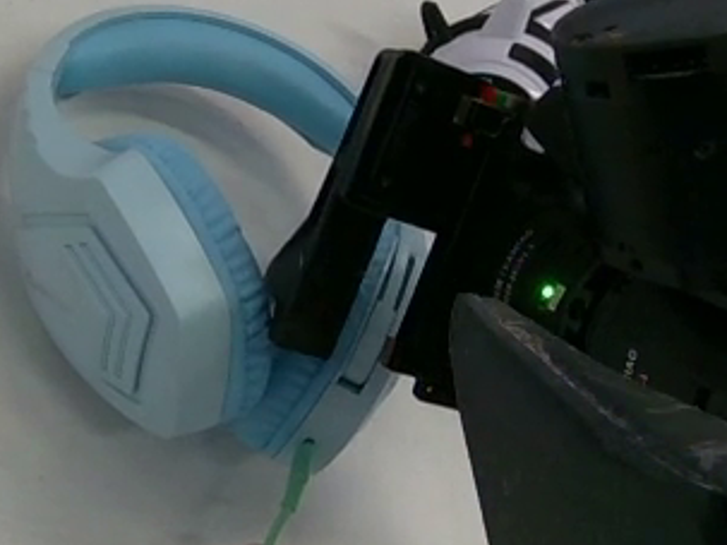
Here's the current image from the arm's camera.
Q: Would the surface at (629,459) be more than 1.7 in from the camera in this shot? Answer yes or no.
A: yes
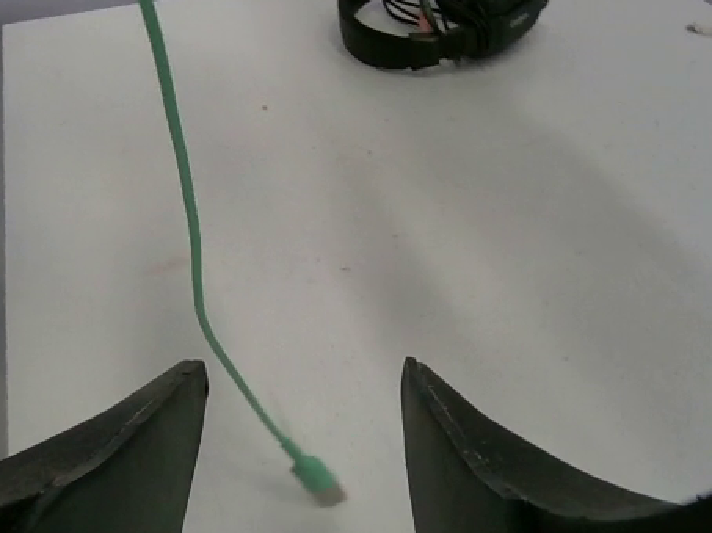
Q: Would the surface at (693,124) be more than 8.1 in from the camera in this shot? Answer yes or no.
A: yes
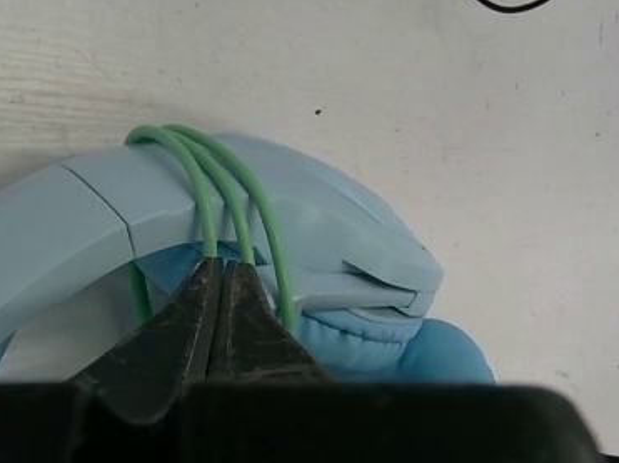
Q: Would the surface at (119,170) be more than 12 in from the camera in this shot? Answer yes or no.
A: no
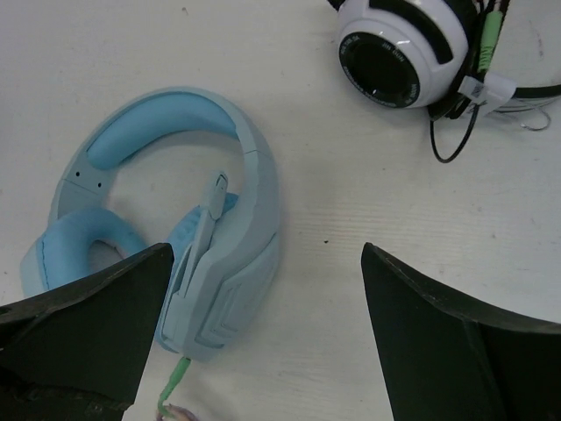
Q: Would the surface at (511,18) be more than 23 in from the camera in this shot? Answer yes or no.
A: no
